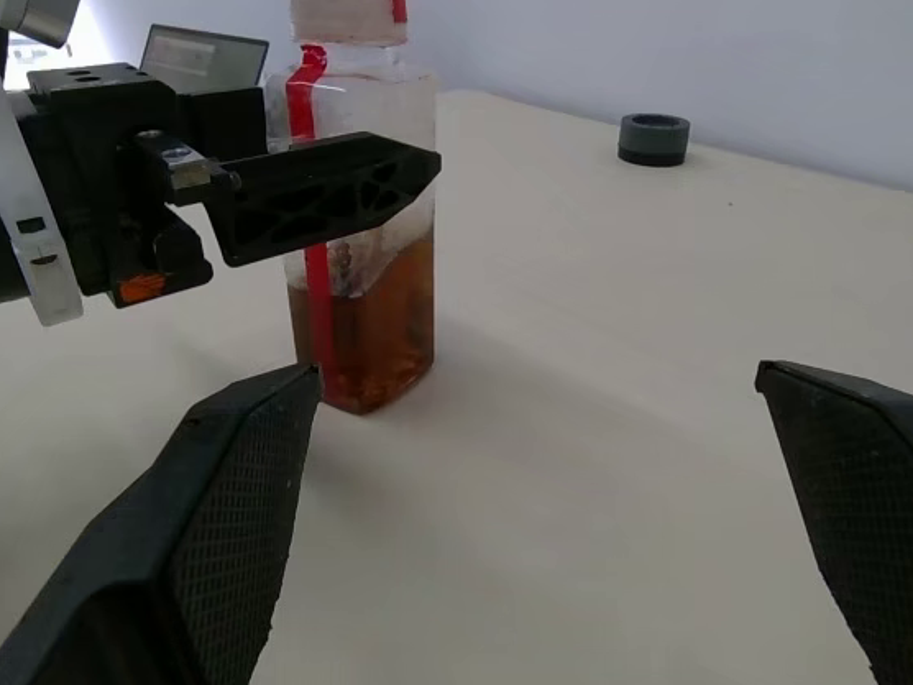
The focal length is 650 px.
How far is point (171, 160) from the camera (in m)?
0.145
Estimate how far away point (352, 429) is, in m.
0.262
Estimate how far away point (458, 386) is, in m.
0.289
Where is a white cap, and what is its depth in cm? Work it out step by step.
Location: (332, 10)
Endpoints: (291, 11), (405, 13)
Span in the image = sqrt((405 - 291)^2 + (13 - 11)^2) = 114 px
Actual span ≈ 3.7 cm
Distance = focal length * actual span / span in the image = 650 * 3.7 / 114 = 21.1 cm
